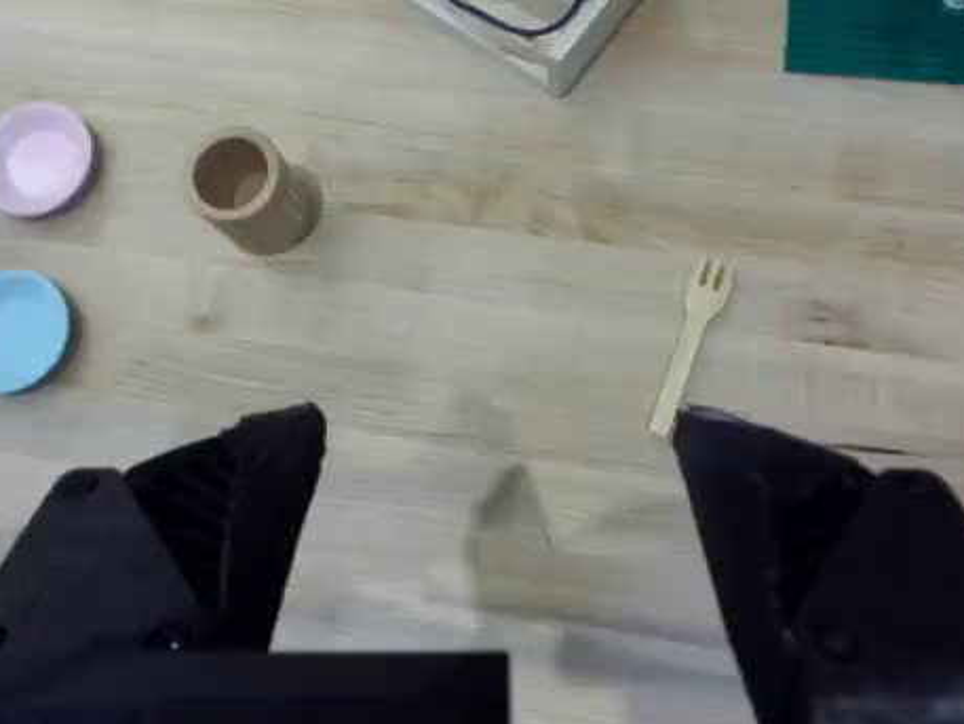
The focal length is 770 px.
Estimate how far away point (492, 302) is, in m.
0.474
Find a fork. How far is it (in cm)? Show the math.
Location: (692, 336)
Endpoints: (650, 425), (720, 258)
Apparent span = √((720 − 650)² + (425 − 258)²) = 181 px
Real span ≈ 11.1 cm
Depth = focal length × real span ÷ apparent span = 770 × 11.1 ÷ 181 = 47.2 cm
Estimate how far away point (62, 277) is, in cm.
49.7
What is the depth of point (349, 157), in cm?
49.9
